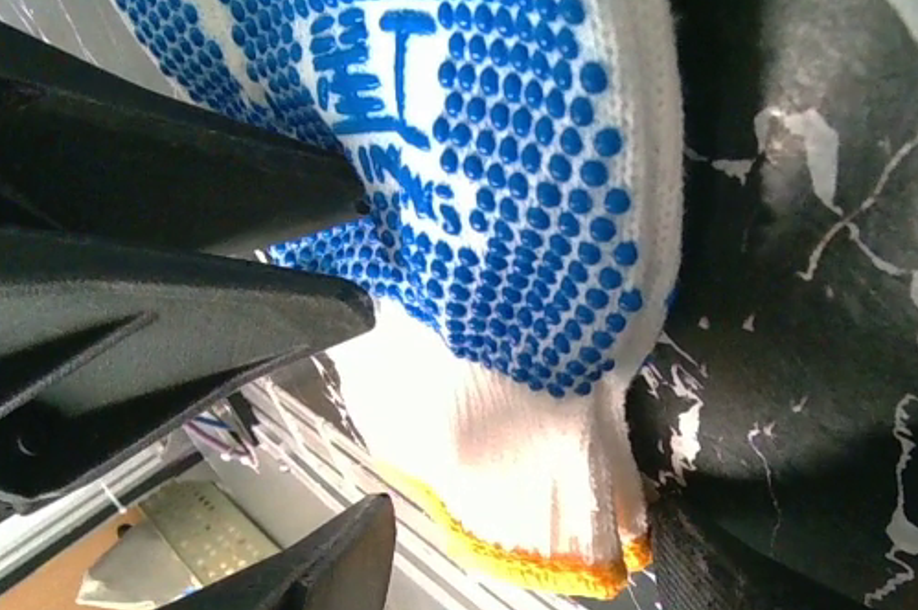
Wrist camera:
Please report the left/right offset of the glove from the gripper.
0.2 centimeters to the left.
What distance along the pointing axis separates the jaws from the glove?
0.6 centimeters.
